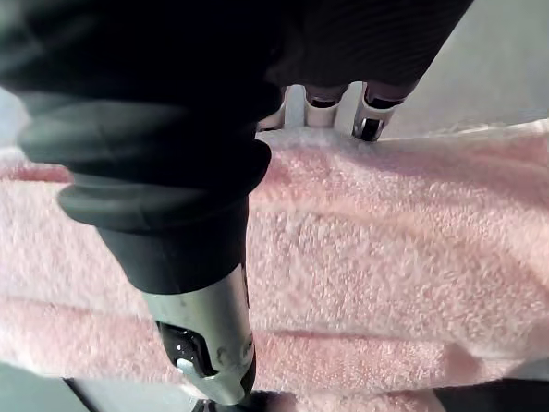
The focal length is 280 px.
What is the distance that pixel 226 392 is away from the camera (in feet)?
0.26

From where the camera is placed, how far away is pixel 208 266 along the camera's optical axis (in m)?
0.06

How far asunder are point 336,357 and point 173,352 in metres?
0.12

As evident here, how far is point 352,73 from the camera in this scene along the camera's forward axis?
0.07 meters

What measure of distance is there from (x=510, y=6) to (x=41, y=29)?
0.675ft

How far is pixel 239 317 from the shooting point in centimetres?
7.1

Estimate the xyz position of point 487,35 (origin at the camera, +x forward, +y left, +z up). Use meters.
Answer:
(0.153, -0.114, 0.091)

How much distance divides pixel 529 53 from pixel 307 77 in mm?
166

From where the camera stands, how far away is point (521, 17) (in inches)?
5.84

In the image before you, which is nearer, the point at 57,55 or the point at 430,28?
the point at 57,55

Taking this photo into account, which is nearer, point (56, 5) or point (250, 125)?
point (56, 5)

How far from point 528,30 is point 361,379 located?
0.21 meters

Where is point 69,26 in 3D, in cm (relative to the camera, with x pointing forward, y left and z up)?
(3.3, 2.3, 2.0)

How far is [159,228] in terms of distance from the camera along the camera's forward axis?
0.05 metres

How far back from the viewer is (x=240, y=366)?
77 mm

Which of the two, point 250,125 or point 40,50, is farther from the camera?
point 250,125

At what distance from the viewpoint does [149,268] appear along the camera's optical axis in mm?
59

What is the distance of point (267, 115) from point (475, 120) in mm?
156

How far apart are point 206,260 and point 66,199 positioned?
0.03 meters

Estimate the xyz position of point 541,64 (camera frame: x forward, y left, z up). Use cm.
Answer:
(15.4, -14.5, 7.7)

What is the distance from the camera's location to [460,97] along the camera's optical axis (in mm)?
161
